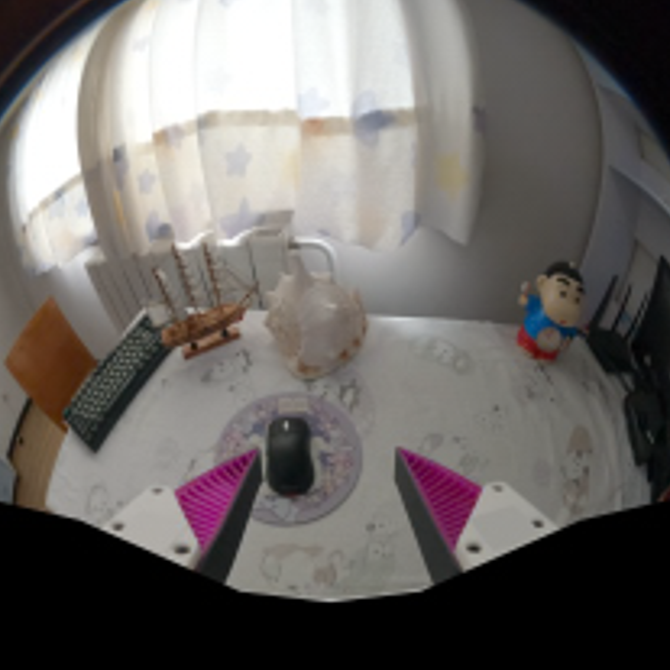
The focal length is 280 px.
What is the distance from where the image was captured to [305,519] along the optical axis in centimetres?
32.1

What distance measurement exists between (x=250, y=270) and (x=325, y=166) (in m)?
0.351

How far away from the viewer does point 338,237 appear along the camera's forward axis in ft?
2.221

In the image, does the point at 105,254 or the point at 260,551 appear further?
the point at 105,254

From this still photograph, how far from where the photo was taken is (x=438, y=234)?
72.9 cm

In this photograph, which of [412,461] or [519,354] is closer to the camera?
[412,461]

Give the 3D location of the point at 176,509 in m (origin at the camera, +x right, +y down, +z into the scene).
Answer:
(-0.059, 0.064, 0.077)

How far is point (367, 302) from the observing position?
92.3 centimetres

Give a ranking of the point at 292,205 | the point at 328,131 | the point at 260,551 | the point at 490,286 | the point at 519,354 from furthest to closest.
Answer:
1. the point at 490,286
2. the point at 292,205
3. the point at 519,354
4. the point at 328,131
5. the point at 260,551

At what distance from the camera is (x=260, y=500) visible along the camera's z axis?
338 mm

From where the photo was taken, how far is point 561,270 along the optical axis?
1.351ft

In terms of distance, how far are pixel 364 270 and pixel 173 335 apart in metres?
0.572

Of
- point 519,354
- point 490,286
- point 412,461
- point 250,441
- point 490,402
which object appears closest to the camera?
point 412,461

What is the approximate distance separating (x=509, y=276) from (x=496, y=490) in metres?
0.869

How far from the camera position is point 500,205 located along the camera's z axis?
0.627 meters

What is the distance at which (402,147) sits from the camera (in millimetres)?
466

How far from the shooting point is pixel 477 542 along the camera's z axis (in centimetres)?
6.2

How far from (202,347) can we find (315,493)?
36.8cm

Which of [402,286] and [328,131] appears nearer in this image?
[328,131]

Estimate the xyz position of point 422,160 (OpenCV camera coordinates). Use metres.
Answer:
(0.211, -0.423, 0.564)

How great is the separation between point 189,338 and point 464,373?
0.536 meters

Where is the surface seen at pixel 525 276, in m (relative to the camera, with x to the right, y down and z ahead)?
(0.618, -0.194, 0.750)

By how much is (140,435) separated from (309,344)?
1.157 feet
